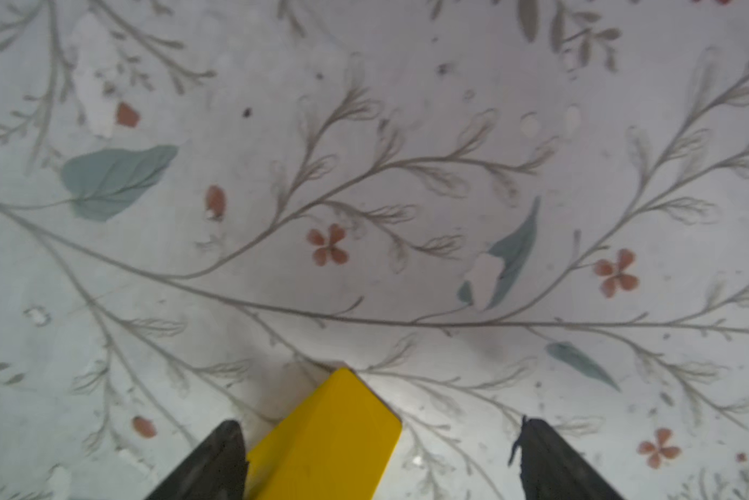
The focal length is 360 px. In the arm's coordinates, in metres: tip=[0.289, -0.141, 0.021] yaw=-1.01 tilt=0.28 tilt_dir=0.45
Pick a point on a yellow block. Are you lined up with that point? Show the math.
Yellow block: at (317, 462)
Spot straight below the gripper: (381, 394)
Gap right in the image: about -0.017 m
Gap up in the image: about -0.007 m
Image right, in the arm's axes = (cos(yaw), sin(yaw)) = (cos(-1.01), sin(-1.01)) = (0.532, -0.847)
Image up, in the arm's axes = (-sin(yaw), cos(yaw)) = (0.847, 0.532)
Move = gap right * image right + gap up * image up = -0.017 * (0.532, -0.847) + (-0.007) * (0.847, 0.532) = (-0.015, 0.011) m
Goal = tip + move = (0.289, -0.141) + (-0.015, 0.011) = (0.274, -0.130) m
Length of the move = sqrt((-0.015)^2 + 0.011^2) = 0.019 m
Lined up (within 0.02 m)? 0.019 < 0.02, so yes
